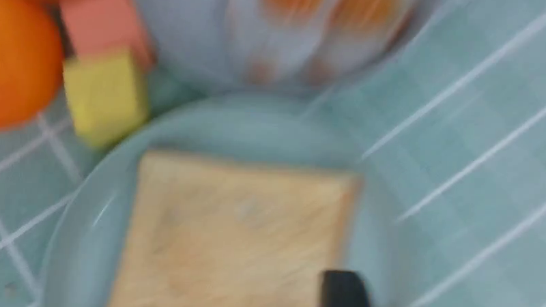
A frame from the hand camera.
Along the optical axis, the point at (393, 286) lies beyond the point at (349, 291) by 21 cm.
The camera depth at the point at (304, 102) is 35 cm.
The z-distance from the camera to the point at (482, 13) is 37 cm.
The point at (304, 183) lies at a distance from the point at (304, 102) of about 5 cm.
